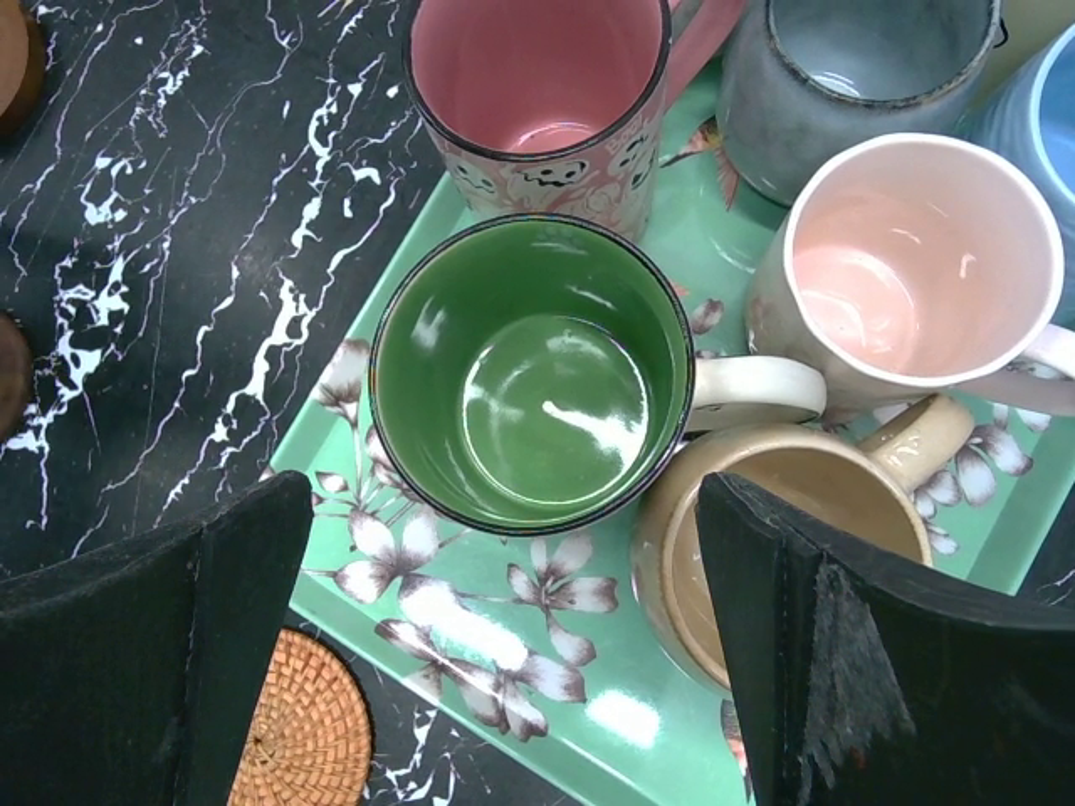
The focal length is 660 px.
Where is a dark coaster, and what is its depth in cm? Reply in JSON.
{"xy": [17, 370], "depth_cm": 34.2}
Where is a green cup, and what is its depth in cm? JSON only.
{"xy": [534, 393], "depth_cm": 30.1}
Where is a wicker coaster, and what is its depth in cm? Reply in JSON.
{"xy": [308, 751], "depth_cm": 30.3}
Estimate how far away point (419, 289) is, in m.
0.215
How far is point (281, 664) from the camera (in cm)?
30.9
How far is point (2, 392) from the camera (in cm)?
33.6
